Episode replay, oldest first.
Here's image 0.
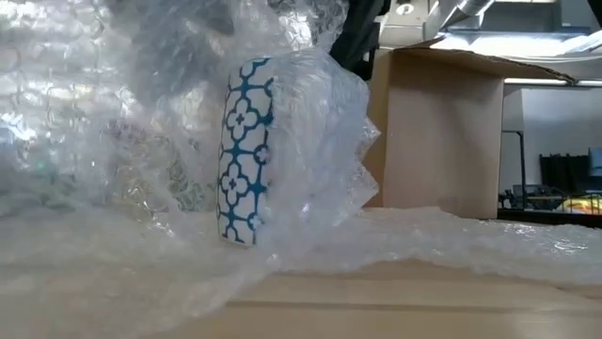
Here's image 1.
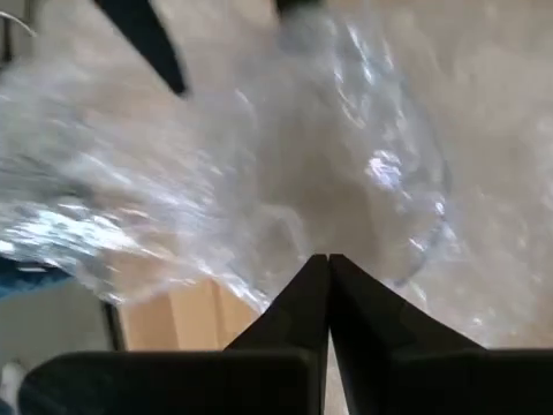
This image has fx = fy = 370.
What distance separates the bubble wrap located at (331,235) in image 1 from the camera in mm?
196 millimeters
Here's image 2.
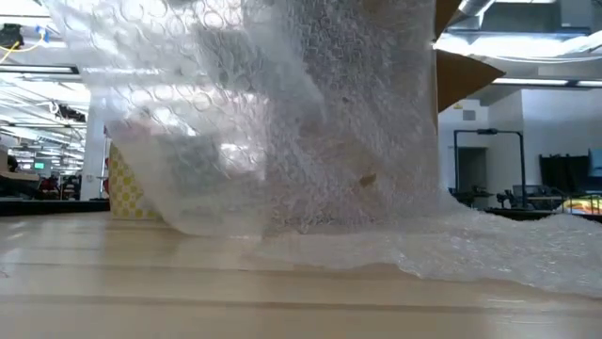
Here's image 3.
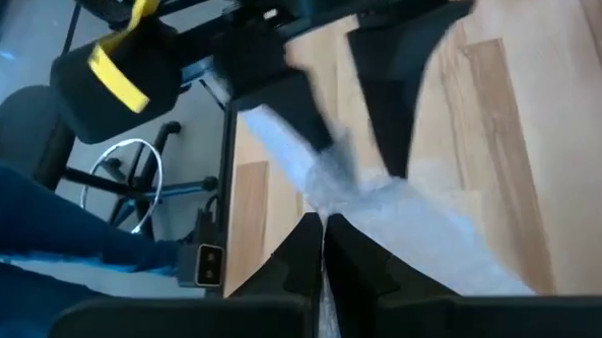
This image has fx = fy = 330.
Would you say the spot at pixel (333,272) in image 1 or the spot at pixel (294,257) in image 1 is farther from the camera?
the spot at pixel (294,257) in image 1
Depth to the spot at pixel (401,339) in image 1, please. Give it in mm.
59 millimeters
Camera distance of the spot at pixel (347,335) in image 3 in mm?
76 millimeters
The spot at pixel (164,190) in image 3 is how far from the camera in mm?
1365 millimeters
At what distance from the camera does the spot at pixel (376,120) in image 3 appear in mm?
158 millimeters
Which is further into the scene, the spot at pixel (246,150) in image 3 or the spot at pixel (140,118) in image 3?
the spot at pixel (246,150) in image 3
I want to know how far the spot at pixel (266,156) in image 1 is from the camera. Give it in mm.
209 millimeters
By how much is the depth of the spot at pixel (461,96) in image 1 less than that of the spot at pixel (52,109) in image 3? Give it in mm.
699 millimeters
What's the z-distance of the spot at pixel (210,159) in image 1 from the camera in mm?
216 millimeters
